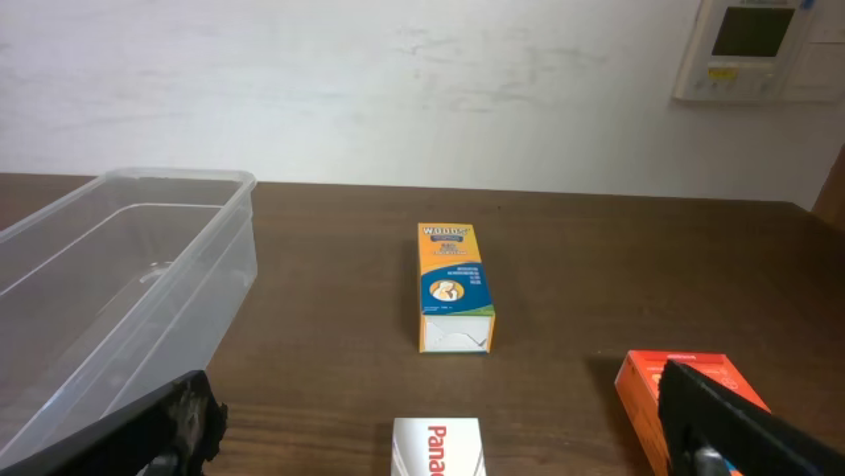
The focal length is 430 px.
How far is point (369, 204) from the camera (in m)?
0.571
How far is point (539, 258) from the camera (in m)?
0.468
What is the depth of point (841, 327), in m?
0.385
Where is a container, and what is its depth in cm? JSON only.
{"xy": [127, 262], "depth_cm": 39.9}
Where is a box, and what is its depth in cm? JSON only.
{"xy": [456, 302], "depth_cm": 33.4}
